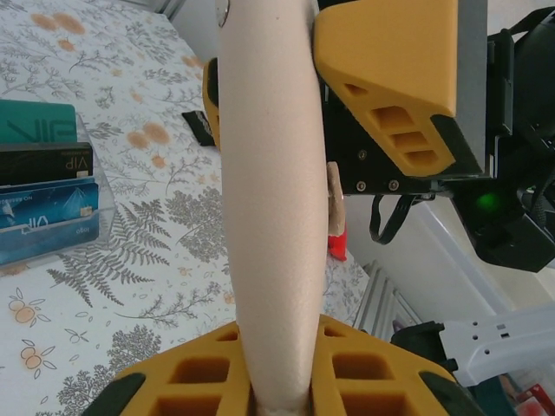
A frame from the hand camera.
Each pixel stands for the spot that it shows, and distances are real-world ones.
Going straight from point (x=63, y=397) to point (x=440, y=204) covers 68.7 centimeters.
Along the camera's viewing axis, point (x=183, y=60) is 66.8 centimeters out.
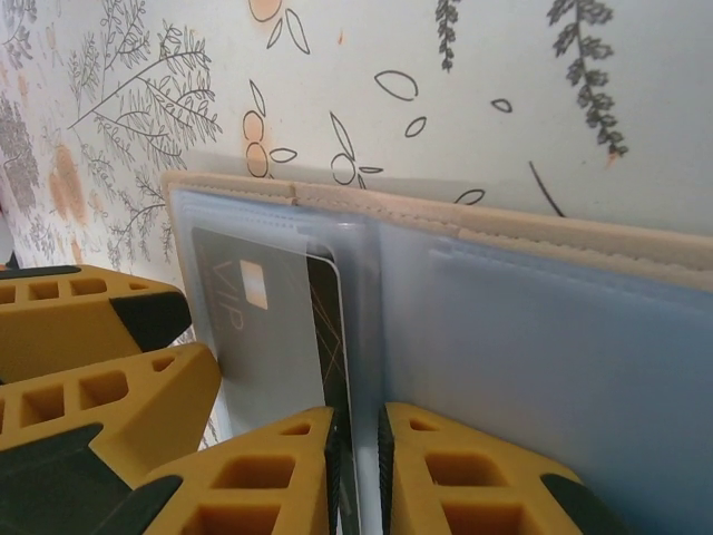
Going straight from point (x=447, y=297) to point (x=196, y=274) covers 8.6 centimeters.
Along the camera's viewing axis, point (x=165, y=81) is 13.5 centimeters out.
